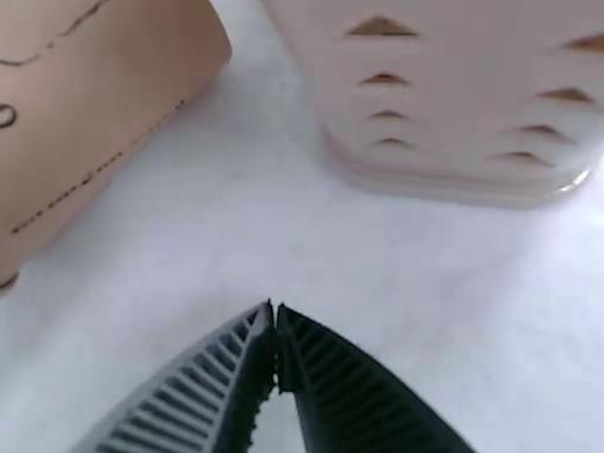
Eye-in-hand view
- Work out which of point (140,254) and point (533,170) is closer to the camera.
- Point (533,170)
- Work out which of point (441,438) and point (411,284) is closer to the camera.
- Point (441,438)
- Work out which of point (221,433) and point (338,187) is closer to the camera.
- Point (221,433)
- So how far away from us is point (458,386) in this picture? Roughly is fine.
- 169 mm
